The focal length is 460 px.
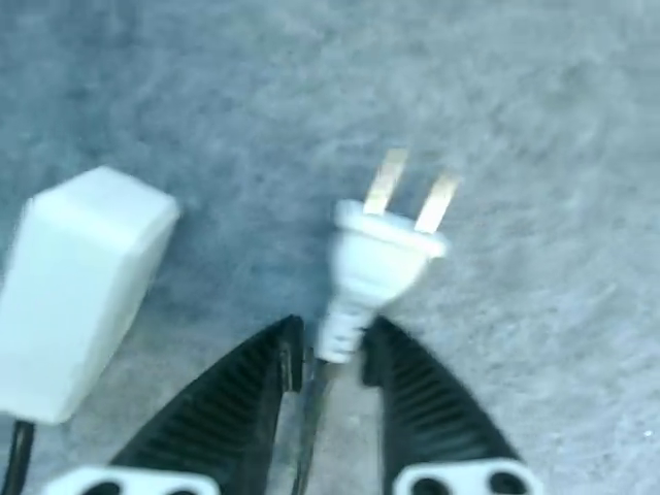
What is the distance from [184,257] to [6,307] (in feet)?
0.12

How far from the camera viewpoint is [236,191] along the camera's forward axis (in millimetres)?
107

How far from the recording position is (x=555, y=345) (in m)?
0.12

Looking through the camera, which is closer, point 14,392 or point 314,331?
point 14,392

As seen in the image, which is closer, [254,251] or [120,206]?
[120,206]

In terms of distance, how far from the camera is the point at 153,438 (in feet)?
0.27

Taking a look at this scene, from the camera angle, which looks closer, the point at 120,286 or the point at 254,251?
the point at 120,286

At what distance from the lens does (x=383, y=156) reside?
104 millimetres

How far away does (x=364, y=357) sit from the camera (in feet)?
0.38

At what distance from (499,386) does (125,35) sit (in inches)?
4.78

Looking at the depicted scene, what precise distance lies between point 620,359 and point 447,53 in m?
0.09

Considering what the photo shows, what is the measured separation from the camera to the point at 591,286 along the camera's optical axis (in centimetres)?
11.4

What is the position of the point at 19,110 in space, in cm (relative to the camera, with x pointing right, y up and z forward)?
(-7.1, 3.0, 10.2)

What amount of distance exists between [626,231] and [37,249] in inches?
4.86

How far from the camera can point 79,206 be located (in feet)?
0.27

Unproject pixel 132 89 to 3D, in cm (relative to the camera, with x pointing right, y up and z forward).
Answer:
(-4.5, 3.4, 10.0)

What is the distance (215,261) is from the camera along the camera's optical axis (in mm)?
112

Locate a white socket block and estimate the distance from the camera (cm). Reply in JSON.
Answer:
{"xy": [83, 289], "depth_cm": 8.5}

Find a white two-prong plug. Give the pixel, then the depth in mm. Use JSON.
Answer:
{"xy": [387, 242], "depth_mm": 97}
